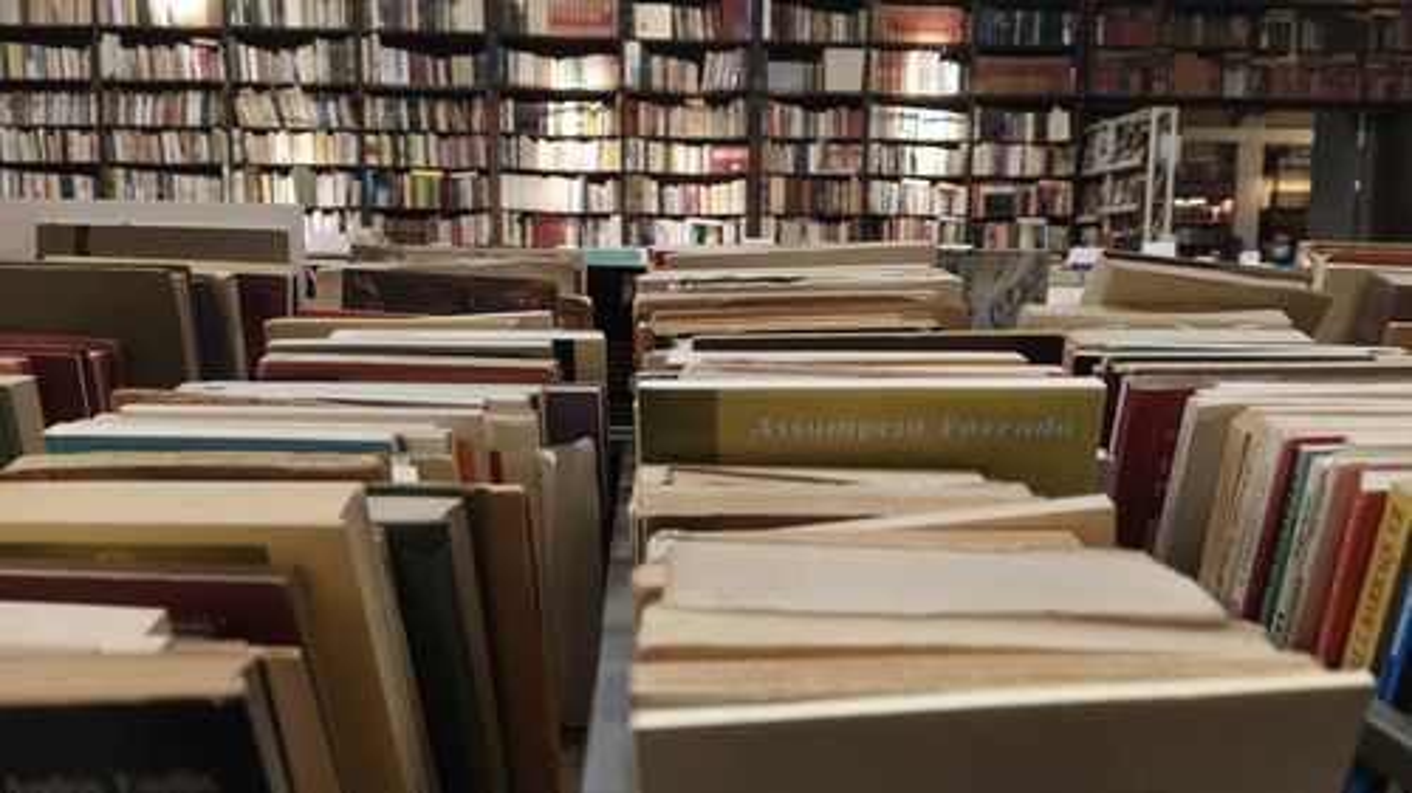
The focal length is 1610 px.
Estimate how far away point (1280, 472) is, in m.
0.882
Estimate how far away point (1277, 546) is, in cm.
88.8
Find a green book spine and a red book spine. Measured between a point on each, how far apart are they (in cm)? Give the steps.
Green book spine: at (1289, 531), depth ≈ 87.5 cm
Red book spine: at (1348, 577), depth ≈ 82.2 cm
Offset in the image plane ≈ 2.2 cm
Depth offset = 87.5 - 82.2 = 5.3 cm
Straight-line distance = √(offset in the image plane² + depth offset²) = √(2.2² + 5.3²) = 5.7 cm
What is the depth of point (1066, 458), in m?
0.898
